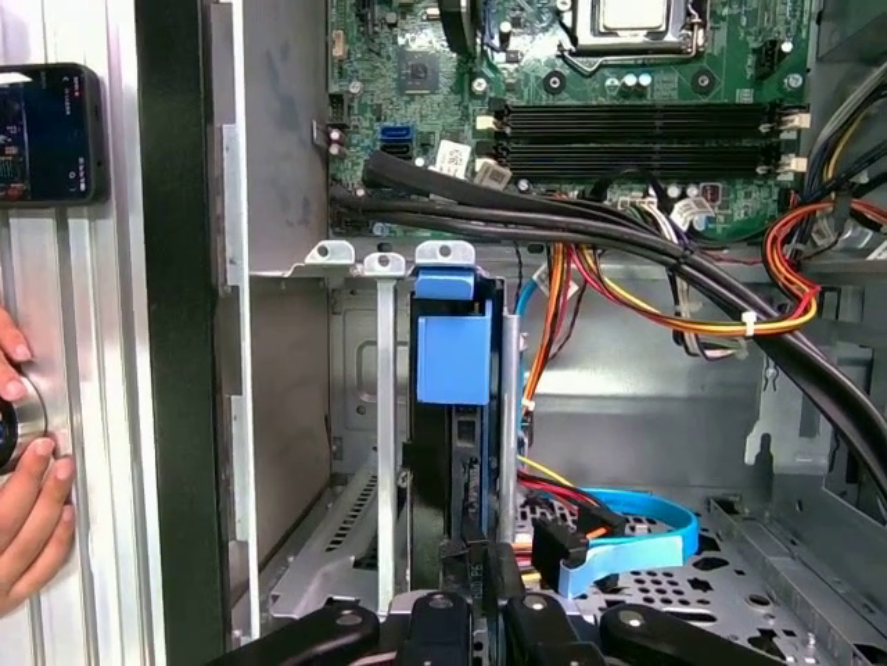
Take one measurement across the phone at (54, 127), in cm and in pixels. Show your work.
True size ≈ 8.0 cm
Opposite edges: (54, 63), (54, 204)
Size in the image = 204 - 63 = 141 px
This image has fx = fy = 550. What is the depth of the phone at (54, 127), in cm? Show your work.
Distance = focal length * true size / size in the image = 550 * 8.0 / 141 = 31.2 cm
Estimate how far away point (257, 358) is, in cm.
22.1
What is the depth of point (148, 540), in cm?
35.5
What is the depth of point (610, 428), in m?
0.319
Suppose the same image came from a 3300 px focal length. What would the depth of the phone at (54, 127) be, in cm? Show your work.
Distance = focal length * true size / size in the image = 3300 * 8.0 / 141 = 187.2 cm
